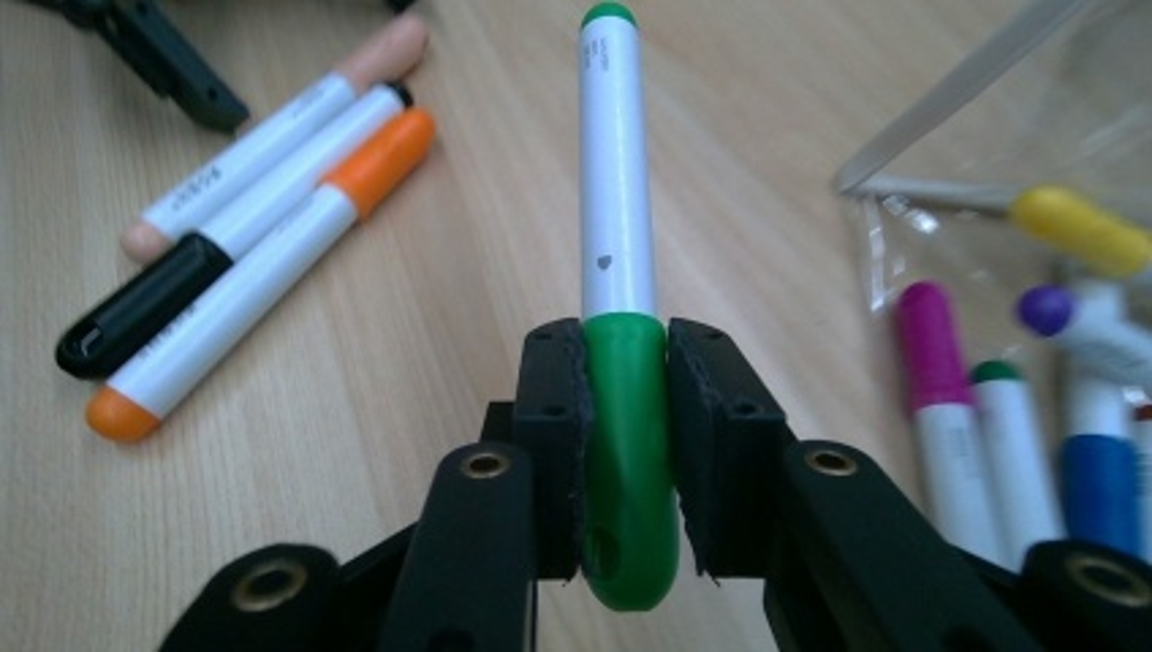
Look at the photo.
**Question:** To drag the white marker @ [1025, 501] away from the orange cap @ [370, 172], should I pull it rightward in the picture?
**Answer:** Yes.

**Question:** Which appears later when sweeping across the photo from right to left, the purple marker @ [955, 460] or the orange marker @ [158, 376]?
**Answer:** The orange marker.

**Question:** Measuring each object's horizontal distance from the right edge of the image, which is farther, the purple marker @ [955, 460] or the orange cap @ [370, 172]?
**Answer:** The orange cap.

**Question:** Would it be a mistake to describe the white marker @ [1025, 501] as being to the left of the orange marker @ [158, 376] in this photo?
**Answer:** Yes.

